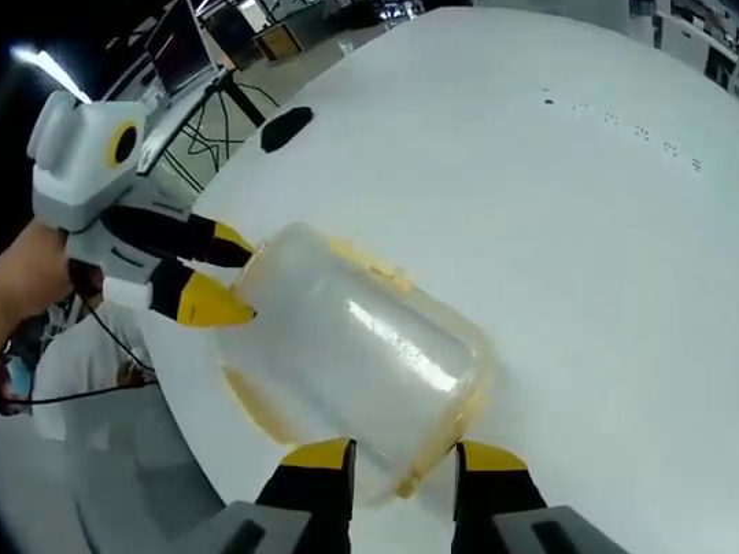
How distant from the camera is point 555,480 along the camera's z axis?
0.122 m

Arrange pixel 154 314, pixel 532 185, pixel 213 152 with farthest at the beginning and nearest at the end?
1. pixel 213 152
2. pixel 154 314
3. pixel 532 185

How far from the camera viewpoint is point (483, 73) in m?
0.329

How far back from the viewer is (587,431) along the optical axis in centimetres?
12.8

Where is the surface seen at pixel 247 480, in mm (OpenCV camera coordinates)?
(-122, 188, 206)

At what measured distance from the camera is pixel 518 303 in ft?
0.610

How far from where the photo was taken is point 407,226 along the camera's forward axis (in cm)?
25.1

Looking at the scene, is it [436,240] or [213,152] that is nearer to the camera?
[436,240]

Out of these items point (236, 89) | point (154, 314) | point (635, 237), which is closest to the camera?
point (635, 237)

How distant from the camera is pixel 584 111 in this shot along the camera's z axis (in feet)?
0.772

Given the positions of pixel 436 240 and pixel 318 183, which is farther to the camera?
pixel 318 183

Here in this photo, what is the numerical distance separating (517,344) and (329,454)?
14.6 centimetres

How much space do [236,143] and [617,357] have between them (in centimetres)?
181.6

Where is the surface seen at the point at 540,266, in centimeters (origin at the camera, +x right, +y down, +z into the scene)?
(12.8, -1.0, 19.0)

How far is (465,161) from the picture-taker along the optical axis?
260mm

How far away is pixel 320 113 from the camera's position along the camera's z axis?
425mm

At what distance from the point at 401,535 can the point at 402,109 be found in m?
0.458

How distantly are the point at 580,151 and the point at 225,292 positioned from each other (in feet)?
1.093

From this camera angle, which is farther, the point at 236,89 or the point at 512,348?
the point at 236,89

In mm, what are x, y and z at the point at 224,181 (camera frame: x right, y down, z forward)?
(-266, -176, 459)

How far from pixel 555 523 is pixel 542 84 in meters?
0.450

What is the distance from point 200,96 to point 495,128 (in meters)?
0.522

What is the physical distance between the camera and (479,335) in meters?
0.188
